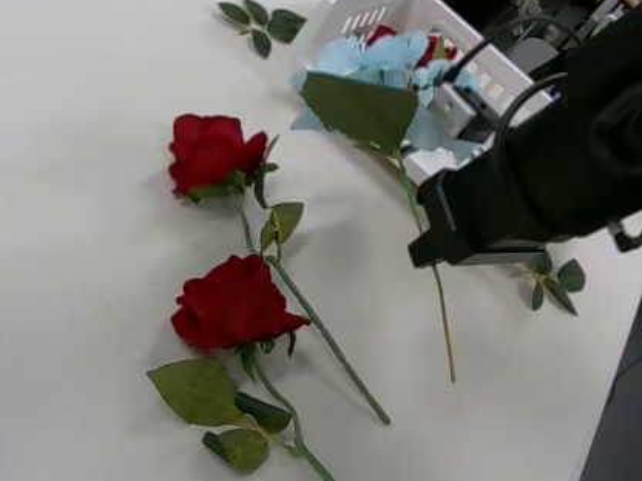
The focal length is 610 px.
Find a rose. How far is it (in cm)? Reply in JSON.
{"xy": [232, 302], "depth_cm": 42.9}
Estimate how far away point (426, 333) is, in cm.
59.6
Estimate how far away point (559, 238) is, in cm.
39.4
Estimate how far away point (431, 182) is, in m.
0.42
